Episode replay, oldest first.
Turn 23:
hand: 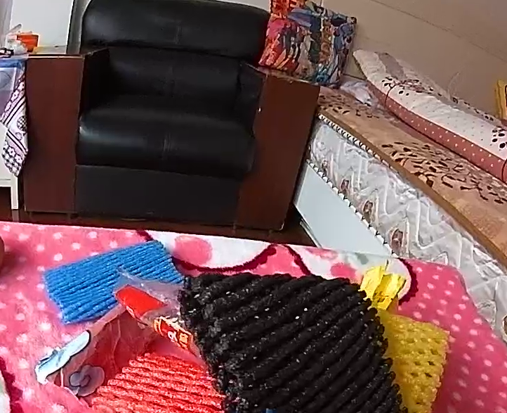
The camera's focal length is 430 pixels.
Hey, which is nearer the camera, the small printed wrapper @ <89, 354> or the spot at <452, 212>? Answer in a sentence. It looks like the small printed wrapper @ <89, 354> is nearer.
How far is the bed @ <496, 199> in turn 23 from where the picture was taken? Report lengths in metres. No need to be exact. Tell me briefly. Roughly 0.77 m from the viewpoint.
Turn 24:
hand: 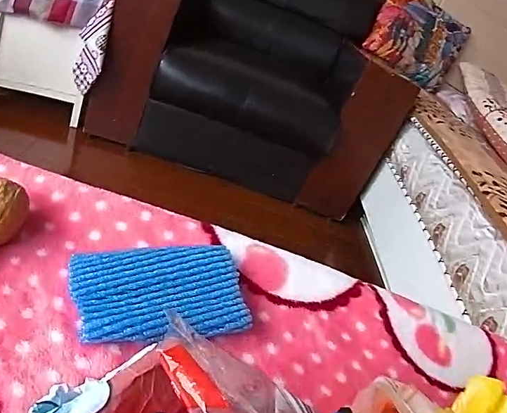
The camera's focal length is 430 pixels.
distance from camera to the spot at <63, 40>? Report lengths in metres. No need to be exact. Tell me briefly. Around 1.17 m.
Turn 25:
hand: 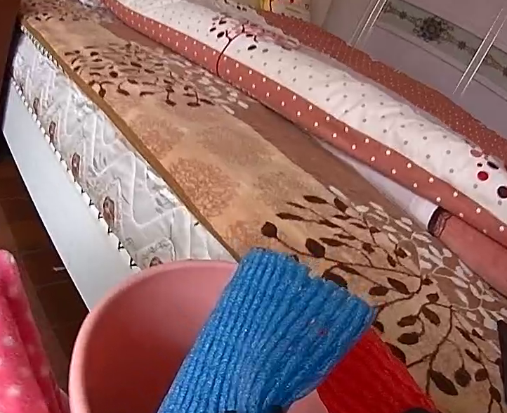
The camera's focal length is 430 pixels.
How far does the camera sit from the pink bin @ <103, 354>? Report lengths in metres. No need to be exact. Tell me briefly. Somewhere near 0.21 m.
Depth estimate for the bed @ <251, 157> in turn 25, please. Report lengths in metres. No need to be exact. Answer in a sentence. It's roughly 0.56 m from the lens.
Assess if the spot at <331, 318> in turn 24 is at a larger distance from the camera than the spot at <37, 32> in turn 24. no
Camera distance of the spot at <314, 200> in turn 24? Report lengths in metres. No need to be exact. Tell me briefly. About 1.38 m from the camera.
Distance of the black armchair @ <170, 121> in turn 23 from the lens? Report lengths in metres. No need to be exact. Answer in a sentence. That's 1.32 m.
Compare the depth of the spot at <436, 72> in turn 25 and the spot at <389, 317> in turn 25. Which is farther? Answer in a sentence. The spot at <436, 72> in turn 25 is the farther one.
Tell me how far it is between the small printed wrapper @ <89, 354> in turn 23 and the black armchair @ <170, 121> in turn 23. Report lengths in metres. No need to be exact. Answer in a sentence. My estimate is 1.19 m.
